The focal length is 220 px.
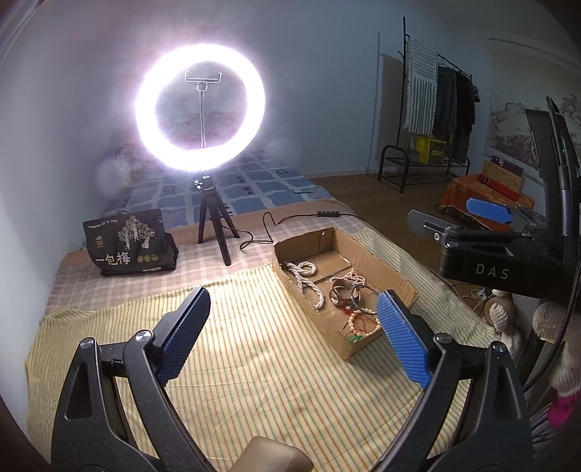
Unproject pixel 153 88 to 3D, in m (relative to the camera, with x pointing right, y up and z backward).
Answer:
(-0.250, 0.255, -0.289)

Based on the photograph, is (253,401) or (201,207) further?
(201,207)

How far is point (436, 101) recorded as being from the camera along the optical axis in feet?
5.377

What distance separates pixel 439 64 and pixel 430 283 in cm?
244.5

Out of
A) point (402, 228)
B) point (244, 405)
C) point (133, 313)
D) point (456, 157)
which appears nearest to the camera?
point (244, 405)

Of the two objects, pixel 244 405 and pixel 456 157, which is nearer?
pixel 244 405

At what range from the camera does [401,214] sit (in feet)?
4.831

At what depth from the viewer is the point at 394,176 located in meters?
2.162

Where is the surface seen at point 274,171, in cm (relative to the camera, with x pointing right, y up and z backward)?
(-8.8, 30.7, -117.5)

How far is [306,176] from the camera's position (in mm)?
2032

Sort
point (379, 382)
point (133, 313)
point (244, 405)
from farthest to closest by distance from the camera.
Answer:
1. point (133, 313)
2. point (379, 382)
3. point (244, 405)

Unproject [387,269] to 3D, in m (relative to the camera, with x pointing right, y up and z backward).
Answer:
(0.186, -0.079, -0.401)

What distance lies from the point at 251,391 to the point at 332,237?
0.377 metres

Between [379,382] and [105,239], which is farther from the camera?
[105,239]

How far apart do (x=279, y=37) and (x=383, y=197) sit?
158.2 cm

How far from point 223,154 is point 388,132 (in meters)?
2.245

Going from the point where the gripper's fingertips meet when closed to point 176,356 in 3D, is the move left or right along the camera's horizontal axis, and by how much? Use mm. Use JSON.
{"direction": "left", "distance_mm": 48}

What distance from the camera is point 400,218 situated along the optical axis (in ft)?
4.653

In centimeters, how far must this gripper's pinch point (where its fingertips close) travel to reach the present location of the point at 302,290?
30.0

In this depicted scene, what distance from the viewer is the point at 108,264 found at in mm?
402

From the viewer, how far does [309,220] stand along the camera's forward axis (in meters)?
0.671

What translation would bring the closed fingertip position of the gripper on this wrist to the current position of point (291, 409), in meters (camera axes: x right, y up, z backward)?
(0.001, -0.211, -0.102)

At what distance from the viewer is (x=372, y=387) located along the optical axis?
0.829 feet

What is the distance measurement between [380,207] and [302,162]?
80.9cm

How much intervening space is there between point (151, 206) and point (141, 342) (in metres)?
0.900

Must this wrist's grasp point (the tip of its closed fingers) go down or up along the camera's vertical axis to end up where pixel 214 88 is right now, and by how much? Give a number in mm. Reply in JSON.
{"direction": "up", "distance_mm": 305}

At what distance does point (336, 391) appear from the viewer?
25.3cm
